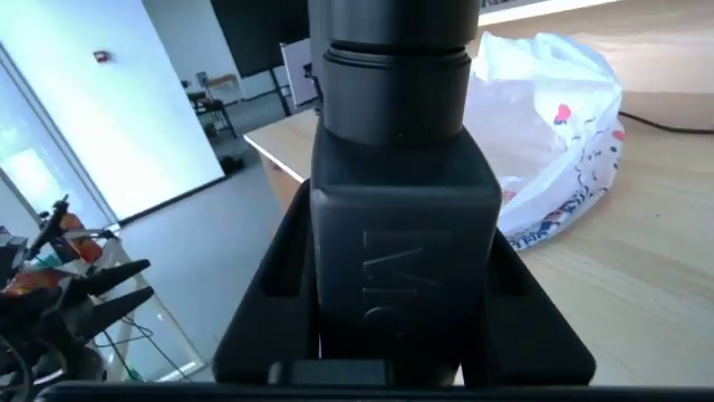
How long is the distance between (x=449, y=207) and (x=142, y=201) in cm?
400.6

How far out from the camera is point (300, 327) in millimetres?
70

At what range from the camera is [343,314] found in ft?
0.26

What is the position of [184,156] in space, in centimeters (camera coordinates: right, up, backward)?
(-167.5, 42.6, -357.2)

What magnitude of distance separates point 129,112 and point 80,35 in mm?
665

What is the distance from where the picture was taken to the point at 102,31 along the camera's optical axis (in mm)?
2989

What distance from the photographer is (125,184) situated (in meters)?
3.38

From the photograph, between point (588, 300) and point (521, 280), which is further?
point (588, 300)

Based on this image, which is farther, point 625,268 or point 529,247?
point 529,247

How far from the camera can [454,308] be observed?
0.254 feet

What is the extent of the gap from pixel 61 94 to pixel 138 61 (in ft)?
2.14

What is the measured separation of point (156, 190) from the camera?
3533mm

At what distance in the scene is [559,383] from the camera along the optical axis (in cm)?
6.4

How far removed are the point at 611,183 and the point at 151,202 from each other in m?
3.88

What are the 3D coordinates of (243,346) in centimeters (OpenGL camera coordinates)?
(-2.0, -2.7, -6.7)

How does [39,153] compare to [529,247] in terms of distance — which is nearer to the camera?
[529,247]

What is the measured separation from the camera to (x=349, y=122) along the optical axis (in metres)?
0.07
